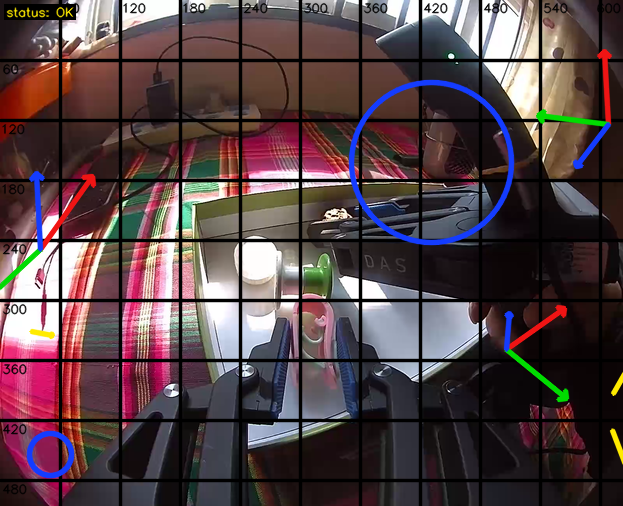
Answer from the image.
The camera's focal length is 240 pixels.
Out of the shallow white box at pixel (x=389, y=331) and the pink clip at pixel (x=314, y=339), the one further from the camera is the shallow white box.
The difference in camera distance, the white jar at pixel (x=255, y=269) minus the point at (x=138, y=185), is -6 centimeters.
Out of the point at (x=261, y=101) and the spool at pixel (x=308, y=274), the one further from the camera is the point at (x=261, y=101).
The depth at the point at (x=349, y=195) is 19 centimeters.
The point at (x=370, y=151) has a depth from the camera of 32 centimeters.
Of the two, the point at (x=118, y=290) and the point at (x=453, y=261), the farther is the point at (x=118, y=290).
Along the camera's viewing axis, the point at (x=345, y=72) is 36 centimeters out.
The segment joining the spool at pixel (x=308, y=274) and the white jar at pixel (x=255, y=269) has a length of 3 centimeters.
